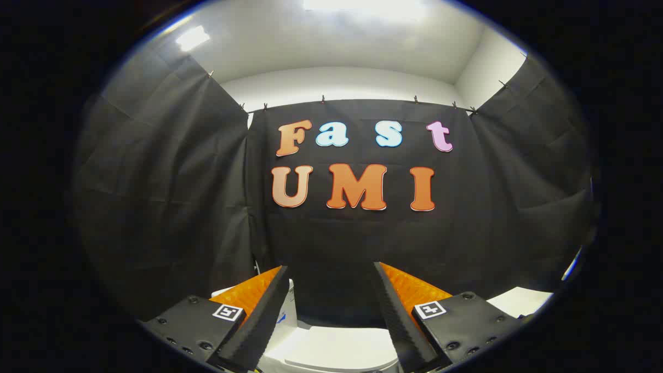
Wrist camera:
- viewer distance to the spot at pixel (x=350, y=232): 107 cm.
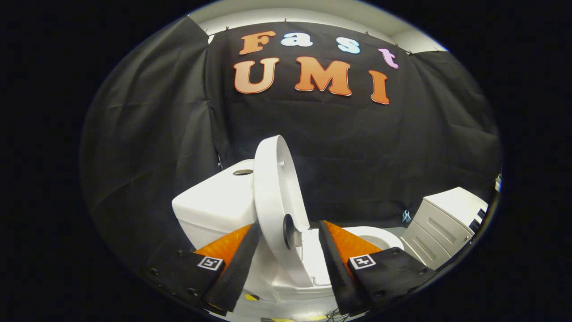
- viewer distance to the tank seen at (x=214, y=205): 20 cm.
